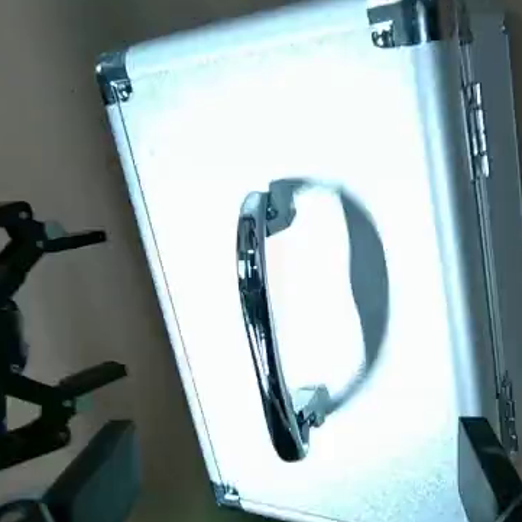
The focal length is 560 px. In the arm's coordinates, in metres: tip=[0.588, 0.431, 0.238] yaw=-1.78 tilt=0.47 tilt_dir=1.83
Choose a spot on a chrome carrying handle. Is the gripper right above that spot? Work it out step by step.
Chrome carrying handle: pixel (268, 214)
Where the gripper would land: (396, 304)
Offset right in the image ~ -0.052 m
Offset up in the image ~ 0.034 m
Image right, in the arm's axes = (cos(yaw), sin(yaw)) = (cos(-1.78), sin(-1.78)) = (-0.208, -0.978)
Image up, in the arm's axes = (-sin(yaw), cos(yaw)) = (0.978, -0.208)
Move = offset right * image right + offset up * image up = -0.052 * (-0.208, -0.978) + 0.034 * (0.978, -0.208) = (0.044, 0.044) m
Target = tip + move = (0.588, 0.431) + (0.044, 0.044) = (0.632, 0.475) m
Distance to move = sqrt(0.044**2 + 0.044**2) = 0.062 m
Lined up (within 0.02 m)? 0.062 >= 0.02, so no
